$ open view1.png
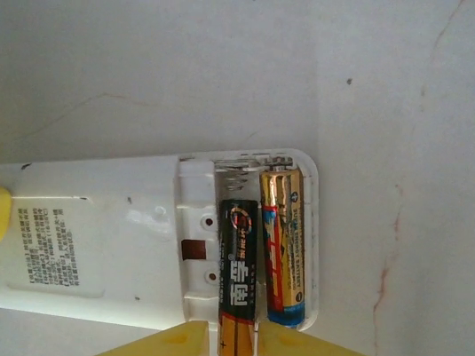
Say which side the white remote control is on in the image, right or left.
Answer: Left.
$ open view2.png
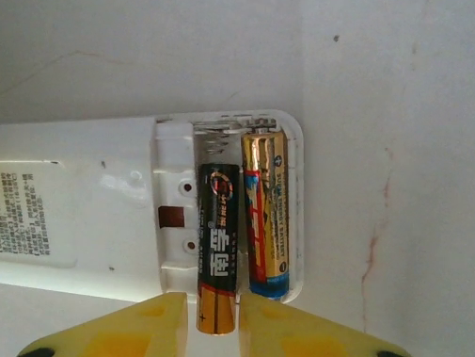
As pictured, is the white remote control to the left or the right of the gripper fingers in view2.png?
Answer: Left.
